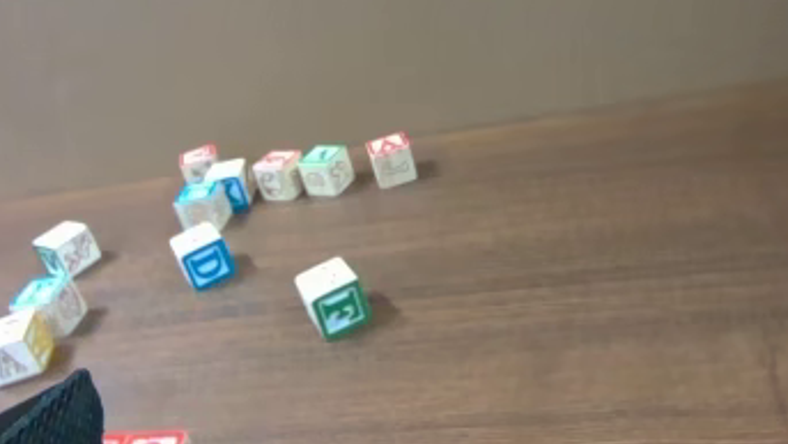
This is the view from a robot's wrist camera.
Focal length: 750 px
How far past the fingertips, in the pointing direction, is the arch-letter cube seen at <12, 346>?
Answer: 27.5 centimeters
